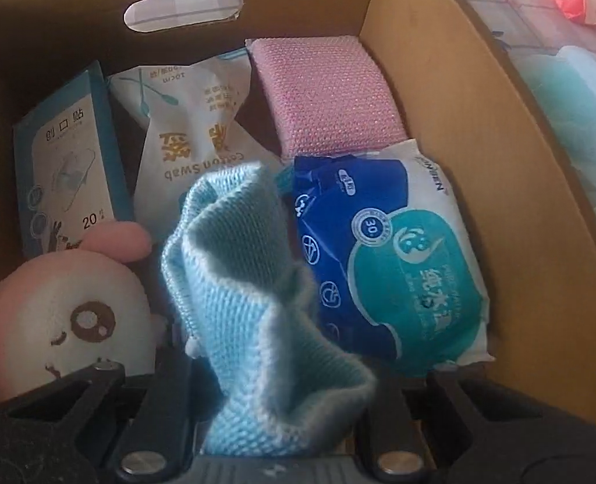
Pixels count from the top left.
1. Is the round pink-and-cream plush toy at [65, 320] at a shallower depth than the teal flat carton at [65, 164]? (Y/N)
Y
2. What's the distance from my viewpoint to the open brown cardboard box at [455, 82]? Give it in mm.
It's 222mm away.
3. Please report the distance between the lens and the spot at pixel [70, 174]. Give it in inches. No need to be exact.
Its depth is about 9in.
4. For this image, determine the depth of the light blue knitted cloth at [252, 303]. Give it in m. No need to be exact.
The depth is 0.08m.
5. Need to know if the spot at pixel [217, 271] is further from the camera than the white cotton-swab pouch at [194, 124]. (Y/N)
N
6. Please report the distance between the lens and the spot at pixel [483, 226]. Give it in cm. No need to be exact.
I'd estimate 22cm.
